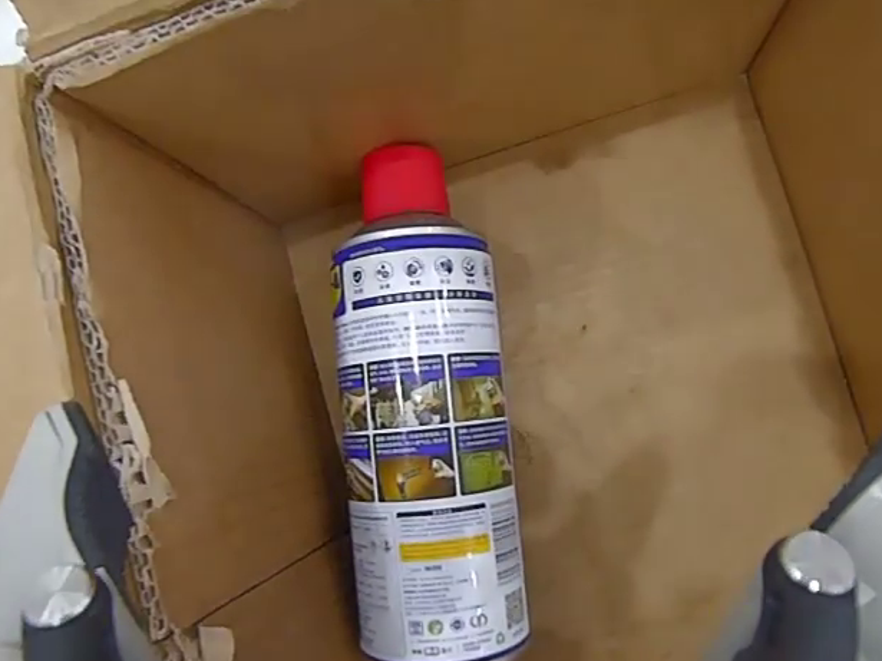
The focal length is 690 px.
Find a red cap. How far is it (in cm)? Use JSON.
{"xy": [405, 179], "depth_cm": 26.2}
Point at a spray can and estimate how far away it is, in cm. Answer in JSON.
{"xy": [423, 420], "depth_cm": 23.8}
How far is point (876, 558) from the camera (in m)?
0.077
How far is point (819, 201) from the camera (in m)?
0.258
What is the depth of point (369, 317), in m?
0.244
